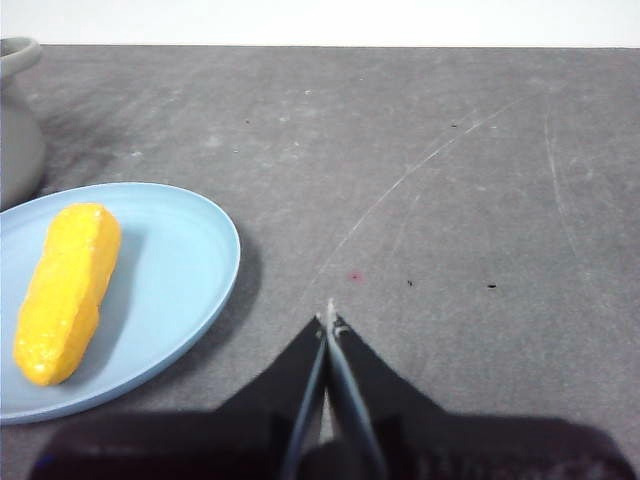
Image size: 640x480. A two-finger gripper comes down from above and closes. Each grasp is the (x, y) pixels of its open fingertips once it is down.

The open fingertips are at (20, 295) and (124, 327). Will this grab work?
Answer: Yes

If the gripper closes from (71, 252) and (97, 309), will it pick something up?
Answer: No

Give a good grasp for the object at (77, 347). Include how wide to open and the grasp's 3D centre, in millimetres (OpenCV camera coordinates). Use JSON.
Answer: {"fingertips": [[3, 349], [140, 257]], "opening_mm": 90, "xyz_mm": [-149, 36, 271]}

